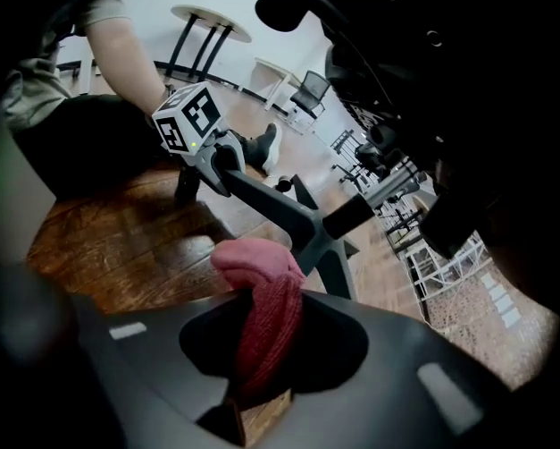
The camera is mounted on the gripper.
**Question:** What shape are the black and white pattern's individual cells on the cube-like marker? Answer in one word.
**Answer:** Square

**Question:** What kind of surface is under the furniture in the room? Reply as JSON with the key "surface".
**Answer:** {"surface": "floor"}

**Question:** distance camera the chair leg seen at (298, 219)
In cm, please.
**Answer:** Estimated at 25 centimeters.

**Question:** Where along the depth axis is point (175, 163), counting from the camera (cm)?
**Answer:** About 31 centimeters.

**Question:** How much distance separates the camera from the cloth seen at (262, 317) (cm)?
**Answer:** Looks like 8 centimeters.

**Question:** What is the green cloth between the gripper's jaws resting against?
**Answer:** The cloth between the gripper's jaws is not green; it is pinkish red.

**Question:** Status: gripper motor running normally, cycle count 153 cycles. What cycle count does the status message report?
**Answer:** The status message reports a cycle count of 153 cycles.

